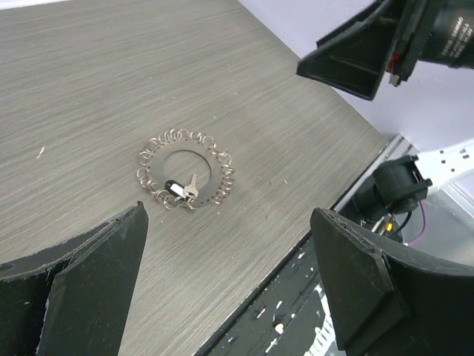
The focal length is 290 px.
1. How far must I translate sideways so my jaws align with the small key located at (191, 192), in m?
left by 0.073 m
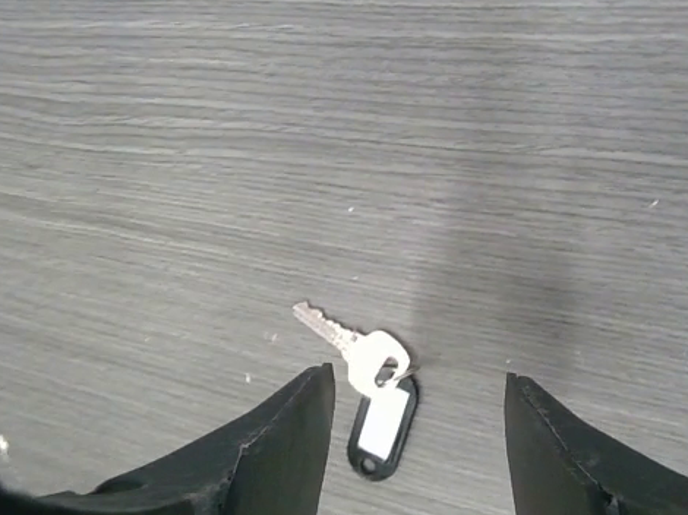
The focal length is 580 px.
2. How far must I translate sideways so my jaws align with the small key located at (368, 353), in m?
left by 0.020 m
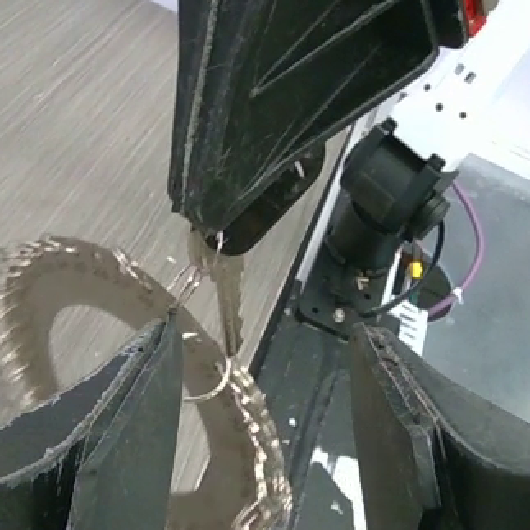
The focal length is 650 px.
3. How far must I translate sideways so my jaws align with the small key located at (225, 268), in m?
left by 0.013 m
